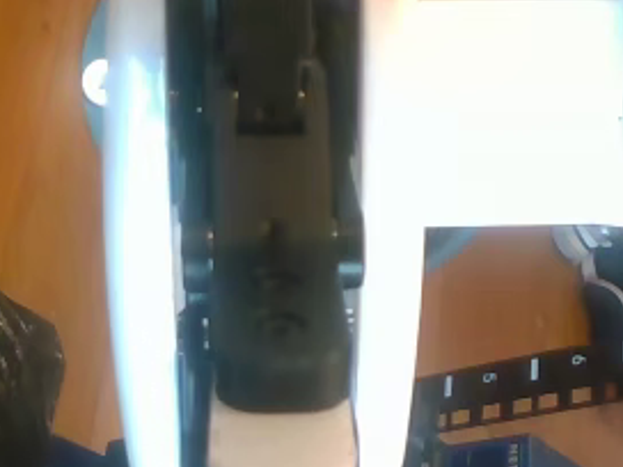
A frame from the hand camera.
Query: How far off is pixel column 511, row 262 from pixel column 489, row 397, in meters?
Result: 2.38 meters.
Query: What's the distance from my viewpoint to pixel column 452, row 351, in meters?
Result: 2.71 meters.
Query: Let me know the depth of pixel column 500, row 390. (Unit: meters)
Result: 0.62 meters.
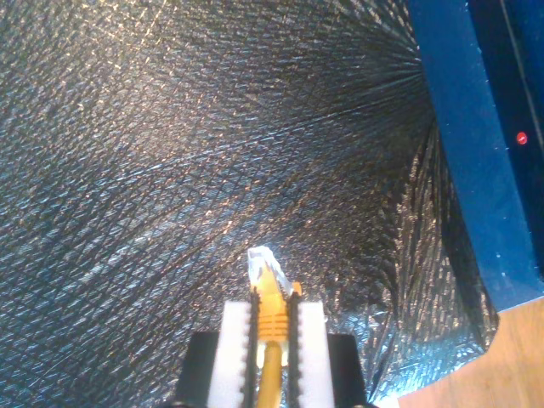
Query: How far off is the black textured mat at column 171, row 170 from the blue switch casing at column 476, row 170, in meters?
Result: 0.27 meters.
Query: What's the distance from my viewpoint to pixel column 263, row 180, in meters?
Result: 0.38 meters.
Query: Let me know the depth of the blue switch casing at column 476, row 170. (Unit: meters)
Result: 0.47 meters.
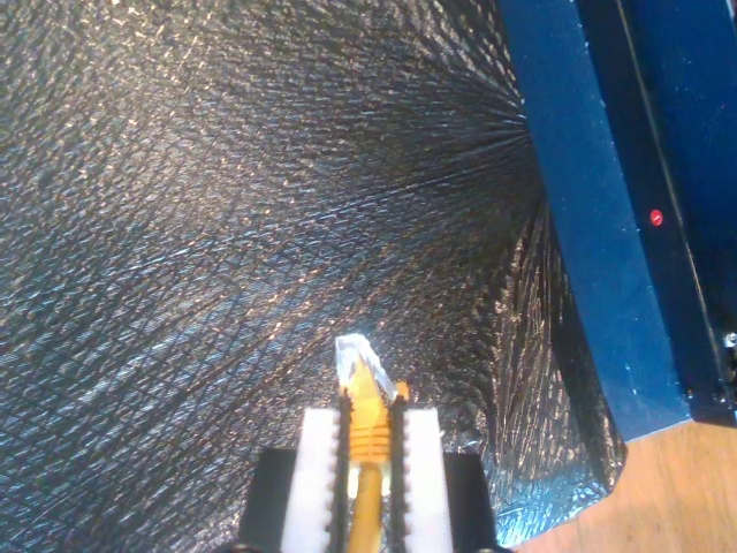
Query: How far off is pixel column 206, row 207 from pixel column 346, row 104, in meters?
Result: 0.10 meters.
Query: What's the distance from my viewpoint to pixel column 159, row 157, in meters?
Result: 0.38 meters.
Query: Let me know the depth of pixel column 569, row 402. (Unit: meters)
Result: 0.42 meters.
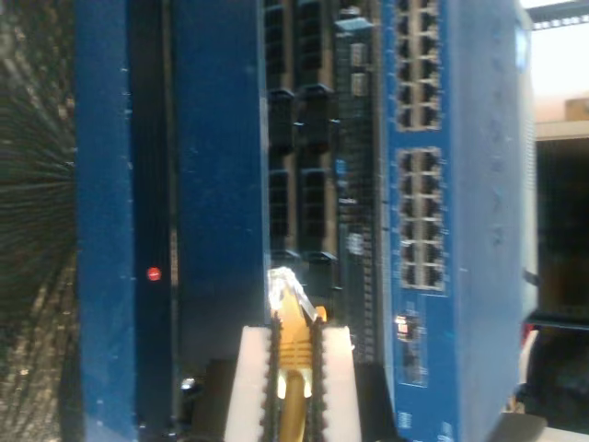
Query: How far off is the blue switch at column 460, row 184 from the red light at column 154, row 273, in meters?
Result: 0.25 meters.
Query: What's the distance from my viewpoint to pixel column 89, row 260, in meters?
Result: 0.43 meters.
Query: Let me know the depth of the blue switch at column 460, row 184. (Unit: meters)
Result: 0.35 meters.
